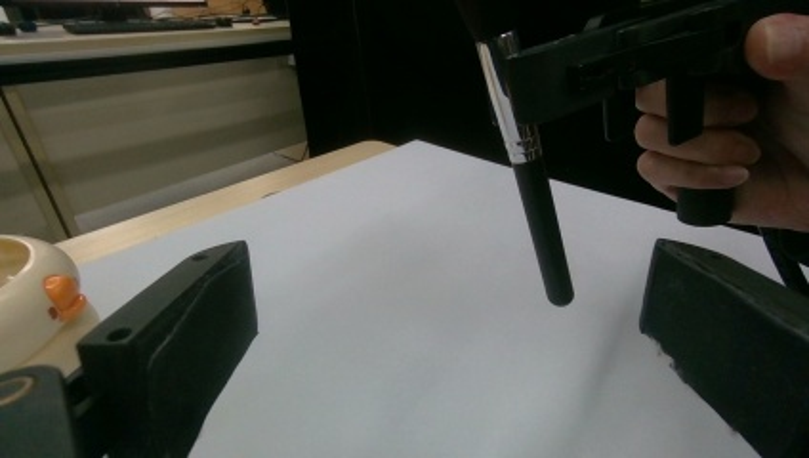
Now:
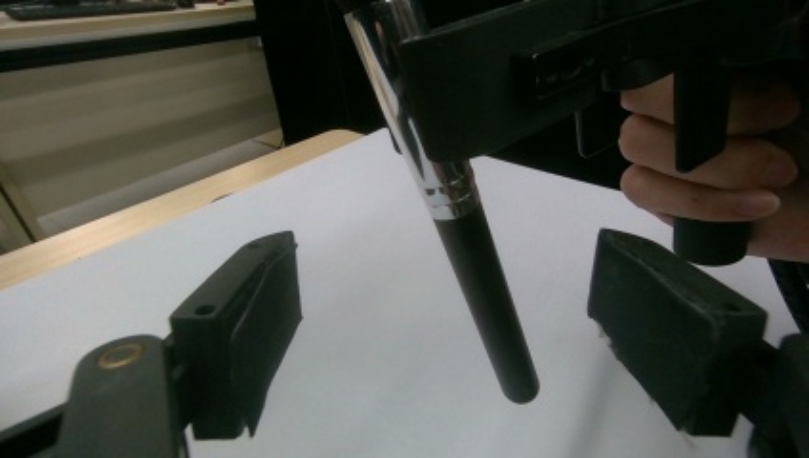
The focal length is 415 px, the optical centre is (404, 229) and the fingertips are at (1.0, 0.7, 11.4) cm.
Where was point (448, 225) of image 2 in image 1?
[522, 166]
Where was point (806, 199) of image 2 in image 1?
[772, 175]
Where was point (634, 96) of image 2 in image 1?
[643, 98]
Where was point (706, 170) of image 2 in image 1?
[693, 150]
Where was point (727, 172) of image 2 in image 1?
[709, 151]
